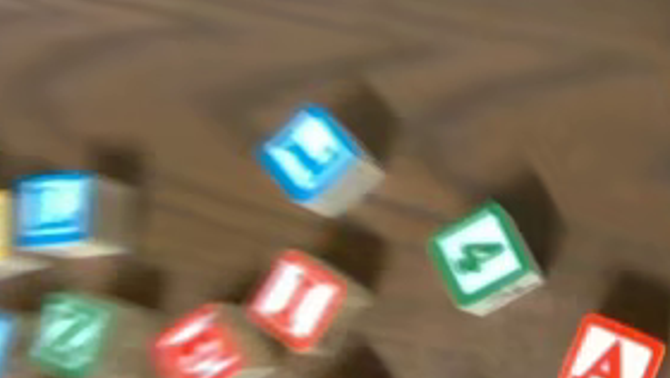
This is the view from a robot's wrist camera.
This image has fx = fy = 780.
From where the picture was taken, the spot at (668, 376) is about 26.5 cm away.
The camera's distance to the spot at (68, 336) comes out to 33.4 cm.
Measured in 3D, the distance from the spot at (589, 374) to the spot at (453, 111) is 12.6 cm.
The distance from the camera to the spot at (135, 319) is 34.4 cm.
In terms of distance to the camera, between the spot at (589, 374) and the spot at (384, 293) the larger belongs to the spot at (384, 293).
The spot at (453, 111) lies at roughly 32.4 cm from the camera.
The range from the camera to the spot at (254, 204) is 35.1 cm.
